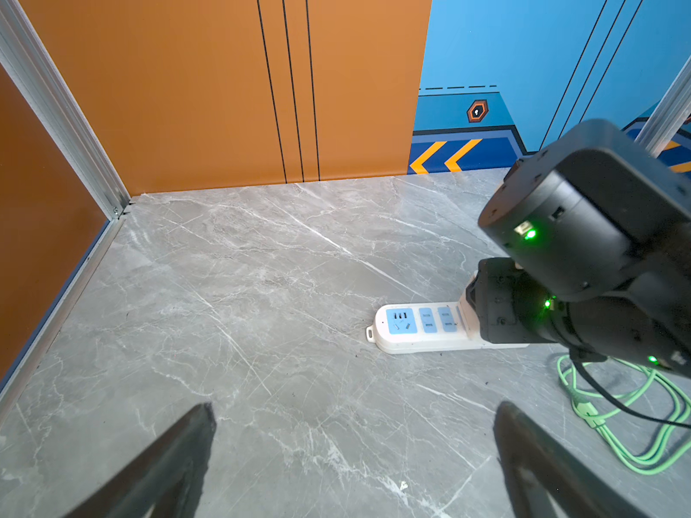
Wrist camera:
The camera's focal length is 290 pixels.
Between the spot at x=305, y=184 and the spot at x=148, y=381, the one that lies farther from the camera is the spot at x=305, y=184.
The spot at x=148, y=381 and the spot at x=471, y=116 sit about sixty-nine centimetres from each other.
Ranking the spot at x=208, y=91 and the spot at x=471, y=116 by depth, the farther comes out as the spot at x=471, y=116.
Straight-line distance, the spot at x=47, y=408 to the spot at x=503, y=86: eighty-two centimetres.
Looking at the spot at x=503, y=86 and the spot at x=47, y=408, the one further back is the spot at x=503, y=86.
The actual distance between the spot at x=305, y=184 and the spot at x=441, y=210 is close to twenty-eight centimetres.
